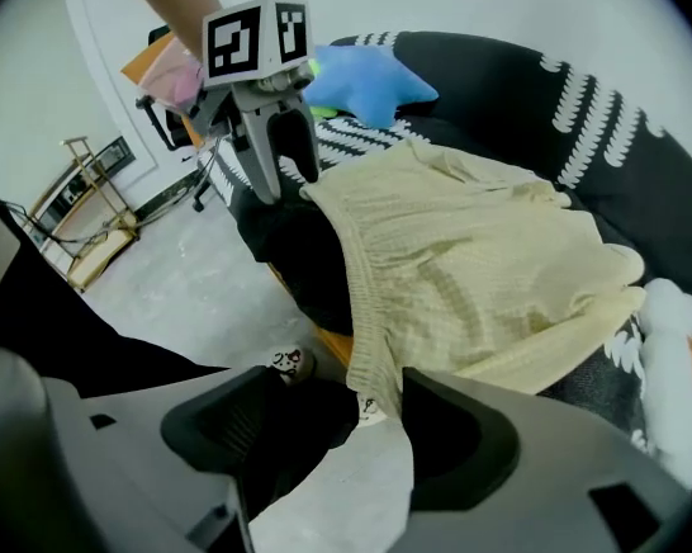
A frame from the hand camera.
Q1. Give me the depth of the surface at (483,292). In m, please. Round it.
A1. ~0.15 metres

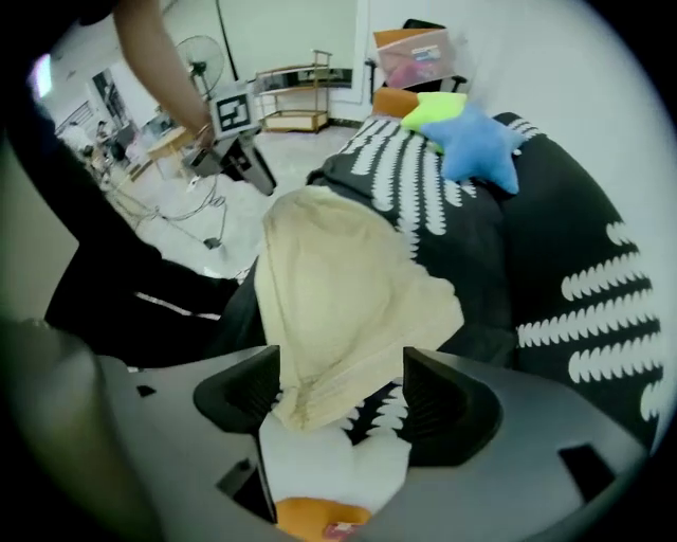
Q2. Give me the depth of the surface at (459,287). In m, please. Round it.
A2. ~0.25 metres

